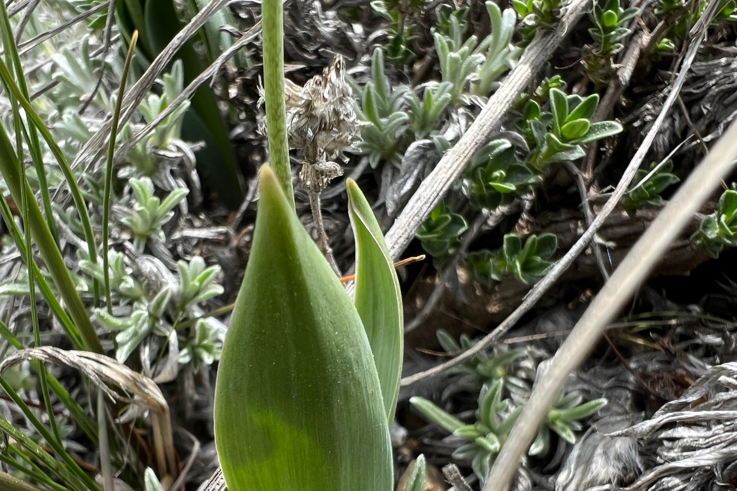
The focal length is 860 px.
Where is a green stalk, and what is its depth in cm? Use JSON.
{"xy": [110, 172], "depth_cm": 16.8}
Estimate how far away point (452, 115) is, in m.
0.207
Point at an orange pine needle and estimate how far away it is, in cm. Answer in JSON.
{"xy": [395, 265], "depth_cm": 17.4}
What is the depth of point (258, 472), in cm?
12.7
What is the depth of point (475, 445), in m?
0.191
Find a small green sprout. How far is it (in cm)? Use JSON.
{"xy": [504, 423], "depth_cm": 19.0}
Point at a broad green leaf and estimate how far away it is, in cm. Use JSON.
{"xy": [377, 297], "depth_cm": 14.1}
